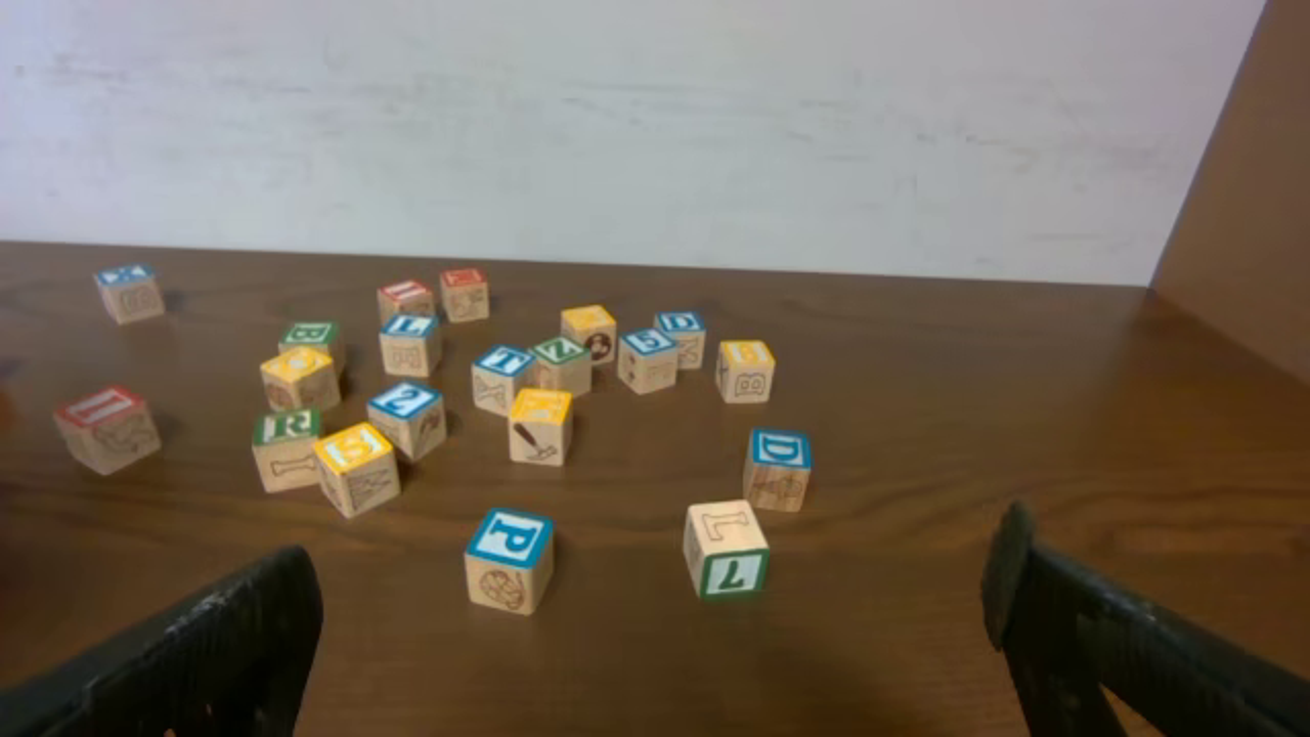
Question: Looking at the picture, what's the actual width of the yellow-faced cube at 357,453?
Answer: around 36 mm

